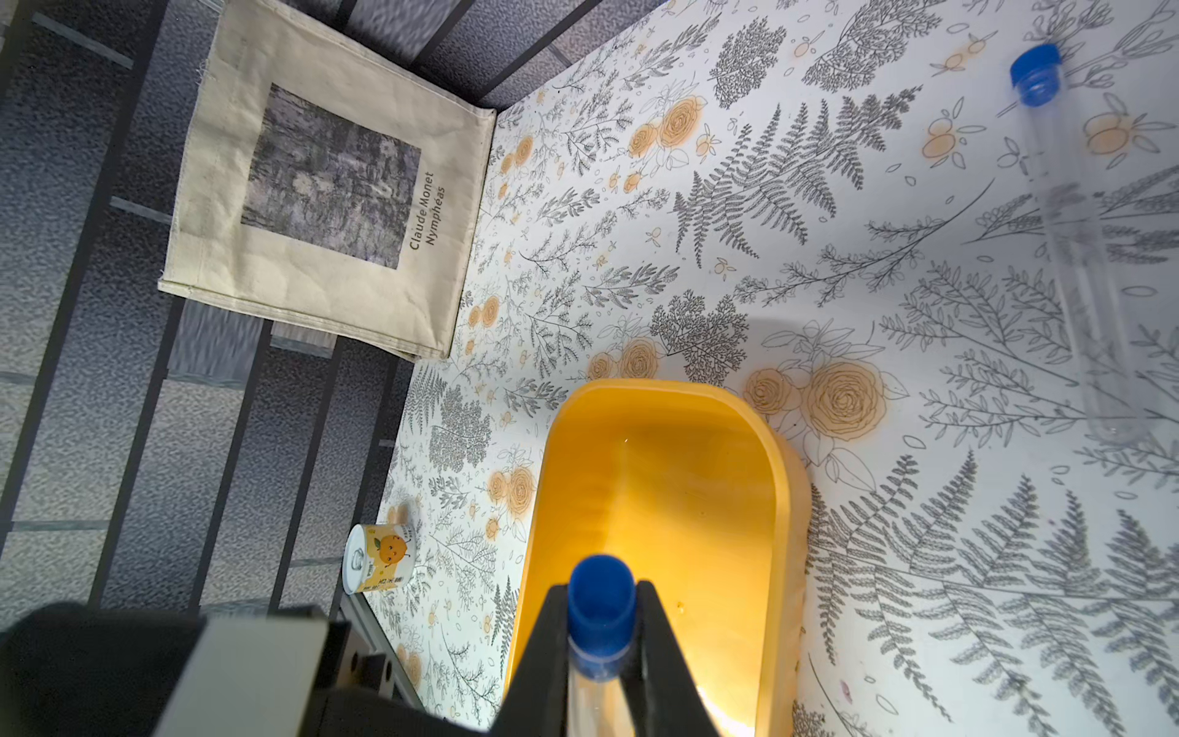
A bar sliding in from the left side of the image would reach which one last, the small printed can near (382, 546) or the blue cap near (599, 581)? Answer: the blue cap
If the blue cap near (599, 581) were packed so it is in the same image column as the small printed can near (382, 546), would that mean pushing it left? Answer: yes
